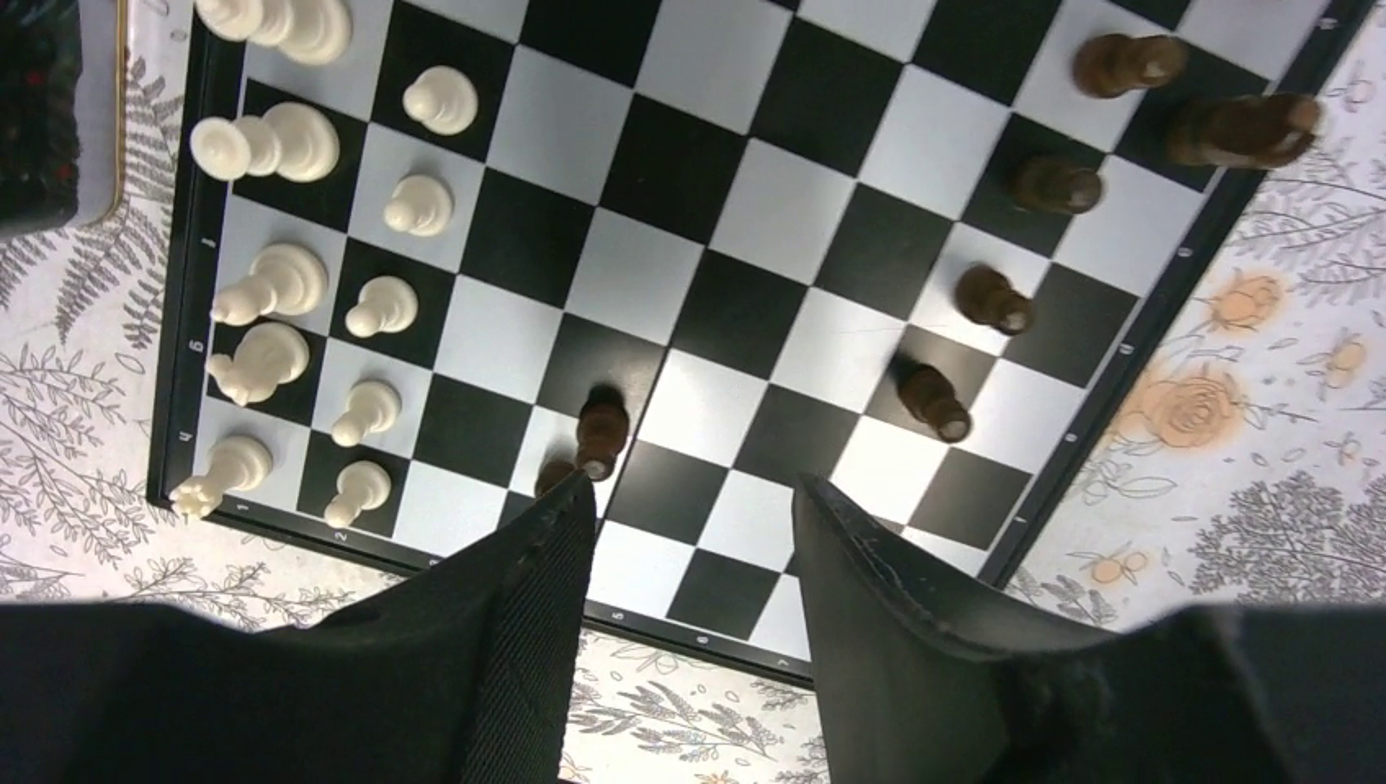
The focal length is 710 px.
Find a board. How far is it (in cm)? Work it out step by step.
Pixel: (769, 211)
Opposite edges: (165, 338), (1156, 338)
Size in pixels = 1156 − 165 = 991 px
Physical size ≈ 29.6 cm
Distance from the camera = focal length × physical size ÷ size in pixels = 710 × 29.6 ÷ 991 = 21.2 cm
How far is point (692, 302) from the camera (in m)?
0.205
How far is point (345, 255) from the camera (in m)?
0.197
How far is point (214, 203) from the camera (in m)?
0.191
